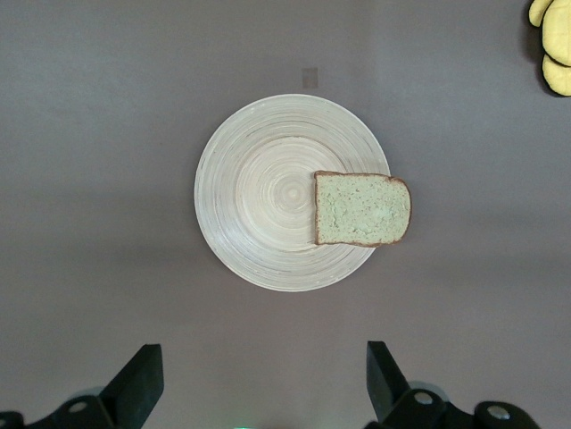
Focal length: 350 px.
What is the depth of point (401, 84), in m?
0.527
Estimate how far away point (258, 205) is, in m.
0.556
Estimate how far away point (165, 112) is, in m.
0.533
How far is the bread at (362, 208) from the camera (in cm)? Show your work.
Physical span ≈ 13.9 cm
Opposite edges: (316, 207), (411, 211)
Span in the image = √((411 - 316)² + (211 - 207)²) = 95 px
Depth = focal length · physical span / span in the image = 350 · 13.9 / 95 = 51.2 cm
